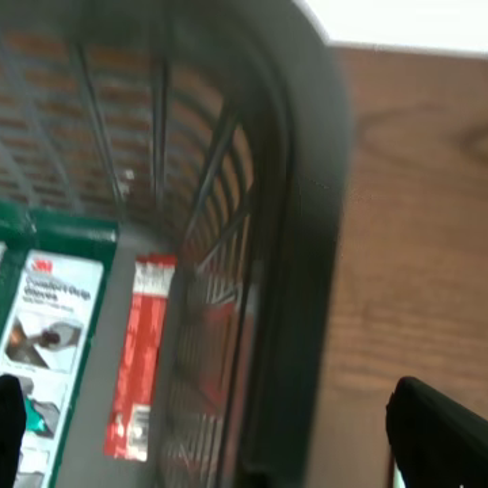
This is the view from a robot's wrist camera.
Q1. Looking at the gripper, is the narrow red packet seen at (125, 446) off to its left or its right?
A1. left

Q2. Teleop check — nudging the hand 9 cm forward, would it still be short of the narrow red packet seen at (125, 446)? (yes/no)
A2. yes

